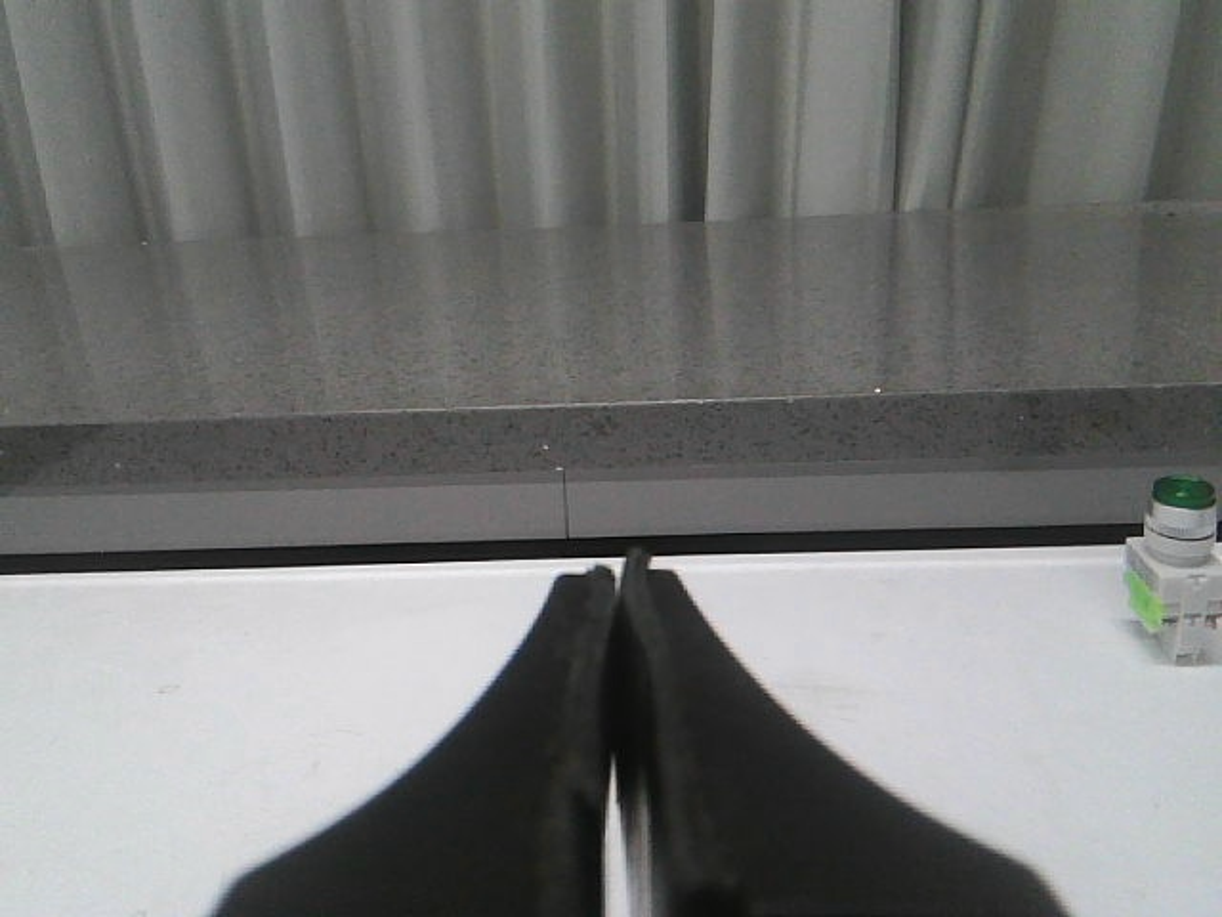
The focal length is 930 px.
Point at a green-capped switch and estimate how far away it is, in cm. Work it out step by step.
Position in the image: (1179, 595)
Edges: (1172, 476), (1172, 661)
Size in pixels = 661 - 476 = 185 px
Physical size ~ 8.5 cm
Distance = focal length * physical size / size in pixels = 930 * 8.5 / 185 = 42.7 cm
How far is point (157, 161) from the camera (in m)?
1.147
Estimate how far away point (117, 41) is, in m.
1.105
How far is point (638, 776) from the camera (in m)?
0.094
